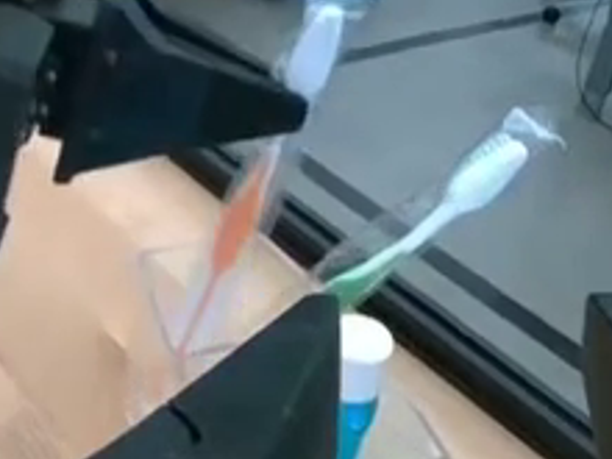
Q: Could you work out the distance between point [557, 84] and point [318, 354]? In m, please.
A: My estimate is 3.015 m.
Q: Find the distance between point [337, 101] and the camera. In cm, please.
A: The camera is 254.4 cm from point [337, 101].
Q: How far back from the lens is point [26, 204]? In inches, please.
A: It's roughly 19.2 in from the lens.
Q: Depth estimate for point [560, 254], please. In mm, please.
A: Roughly 2100 mm.
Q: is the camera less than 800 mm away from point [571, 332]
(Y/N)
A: N
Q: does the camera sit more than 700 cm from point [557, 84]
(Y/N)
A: N
